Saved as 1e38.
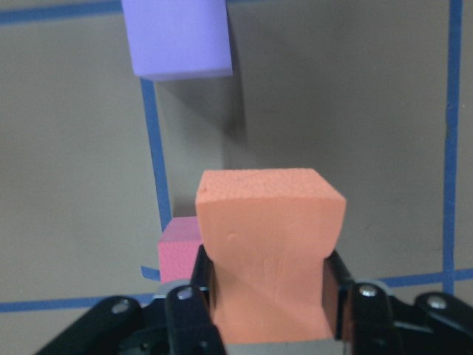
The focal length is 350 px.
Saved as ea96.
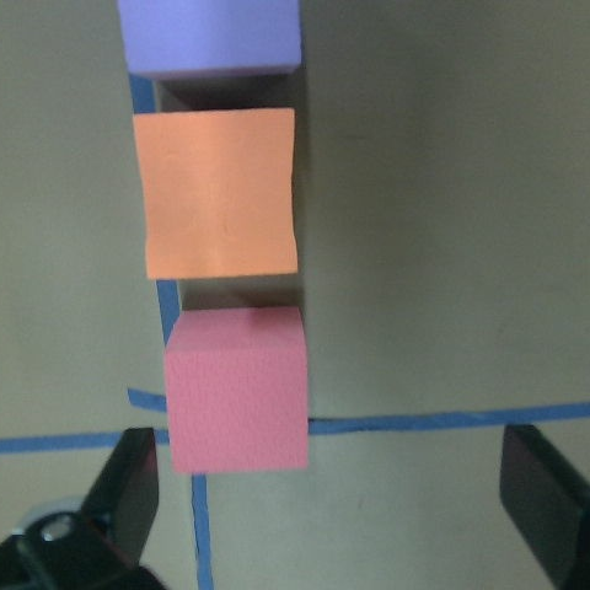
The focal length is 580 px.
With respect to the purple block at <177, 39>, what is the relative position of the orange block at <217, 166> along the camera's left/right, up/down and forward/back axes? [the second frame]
Right 0.011 meters, then down 0.039 meters, then forward 0.017 meters
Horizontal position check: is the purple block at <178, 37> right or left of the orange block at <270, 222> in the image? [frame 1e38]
Left
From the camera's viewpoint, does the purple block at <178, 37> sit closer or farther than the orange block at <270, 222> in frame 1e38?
Farther
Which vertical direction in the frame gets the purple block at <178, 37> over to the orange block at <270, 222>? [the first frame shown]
Down
